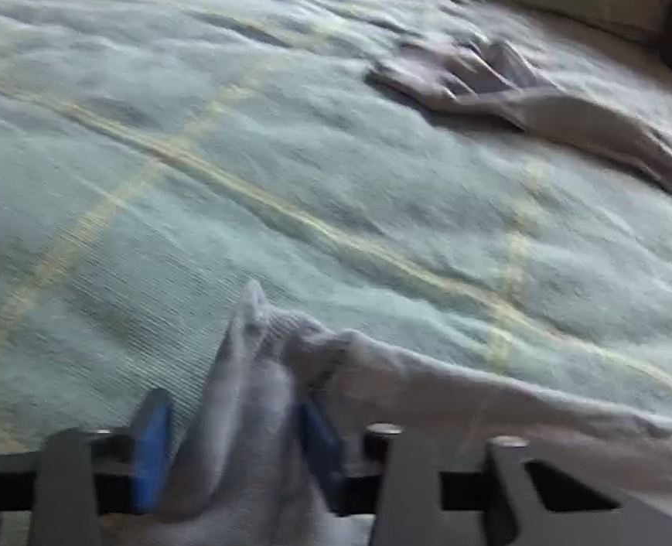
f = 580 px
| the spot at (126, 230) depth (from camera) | 20.7 cm |
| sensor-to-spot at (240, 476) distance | 14.9 cm |
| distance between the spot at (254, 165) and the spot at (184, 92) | 6.7 cm |
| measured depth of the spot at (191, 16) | 34.7 cm |
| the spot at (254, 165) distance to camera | 25.0 cm |
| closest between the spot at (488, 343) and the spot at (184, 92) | the spot at (488, 343) |
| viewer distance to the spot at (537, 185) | 28.6 cm |
